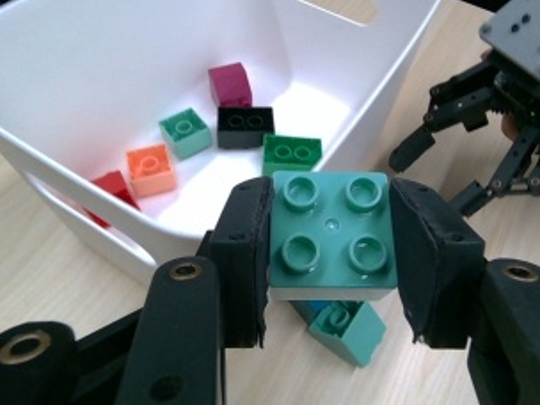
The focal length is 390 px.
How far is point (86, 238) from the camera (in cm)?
24.7
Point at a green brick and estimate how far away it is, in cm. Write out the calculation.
Location: (187, 134)
Edges: (176, 113), (196, 153)
Span in pixels = sqrt((196 - 176)^2 + (153 - 113)^2) = 45 px
Actual span: about 3.8 cm
Distance from the camera = focal length * actual span / span in pixels = 390 * 3.8 / 45 = 32.9 cm
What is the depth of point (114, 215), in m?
0.147
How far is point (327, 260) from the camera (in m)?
0.102
